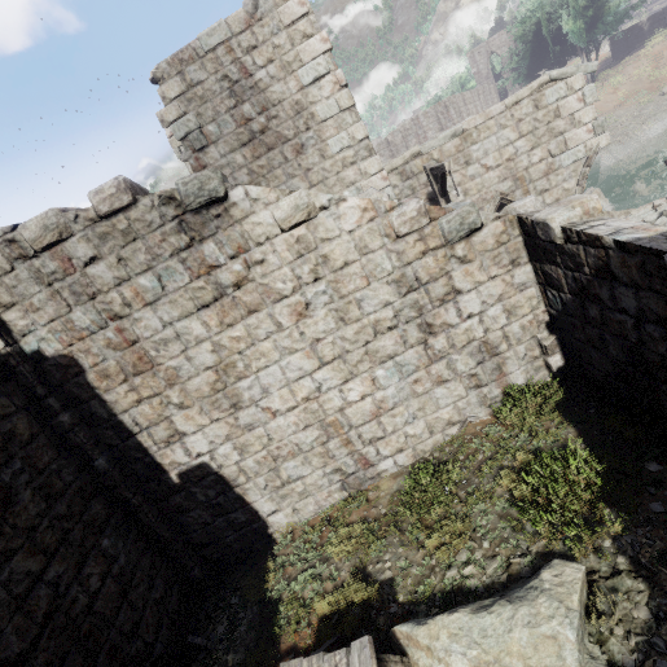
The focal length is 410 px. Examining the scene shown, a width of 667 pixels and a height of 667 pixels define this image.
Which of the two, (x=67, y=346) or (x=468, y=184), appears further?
(x=468, y=184)

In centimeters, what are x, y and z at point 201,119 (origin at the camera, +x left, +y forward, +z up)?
(332, 1100, 541)

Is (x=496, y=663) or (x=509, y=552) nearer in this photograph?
(x=496, y=663)

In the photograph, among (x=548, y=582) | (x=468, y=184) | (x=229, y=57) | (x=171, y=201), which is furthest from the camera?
(x=468, y=184)

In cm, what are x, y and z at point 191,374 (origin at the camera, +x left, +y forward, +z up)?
(251, 751, -75)

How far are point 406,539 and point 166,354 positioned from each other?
5.15 m

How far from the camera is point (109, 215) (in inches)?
265

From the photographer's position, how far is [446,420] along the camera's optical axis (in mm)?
8073

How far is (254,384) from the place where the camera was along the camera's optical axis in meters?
7.61

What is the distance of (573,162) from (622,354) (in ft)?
26.6

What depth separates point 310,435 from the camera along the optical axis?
797 centimetres

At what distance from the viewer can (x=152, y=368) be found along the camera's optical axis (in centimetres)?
745

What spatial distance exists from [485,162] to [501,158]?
1.56 ft

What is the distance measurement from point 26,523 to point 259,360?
13.3ft

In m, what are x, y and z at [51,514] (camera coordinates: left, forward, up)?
(4.30, 6.48, -2.79)

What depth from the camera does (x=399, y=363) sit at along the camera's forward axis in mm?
7693

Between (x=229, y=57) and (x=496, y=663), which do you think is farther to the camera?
(x=229, y=57)

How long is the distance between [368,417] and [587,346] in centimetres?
405

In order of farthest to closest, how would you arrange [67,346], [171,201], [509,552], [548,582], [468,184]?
[468,184] > [67,346] > [171,201] > [509,552] > [548,582]

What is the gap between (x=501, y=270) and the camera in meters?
7.39

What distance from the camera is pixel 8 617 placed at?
17.2 ft

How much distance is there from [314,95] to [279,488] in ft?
30.7

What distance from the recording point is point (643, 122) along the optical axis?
3006cm
